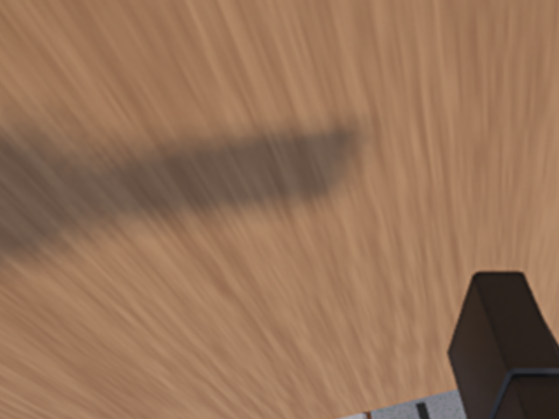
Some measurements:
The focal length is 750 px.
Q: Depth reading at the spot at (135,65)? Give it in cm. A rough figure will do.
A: 13
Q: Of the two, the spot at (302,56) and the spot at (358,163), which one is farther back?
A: spot at (358,163)
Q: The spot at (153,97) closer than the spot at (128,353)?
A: yes
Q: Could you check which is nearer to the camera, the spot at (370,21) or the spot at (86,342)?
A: spot at (370,21)
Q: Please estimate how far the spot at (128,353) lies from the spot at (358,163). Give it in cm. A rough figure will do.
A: 10
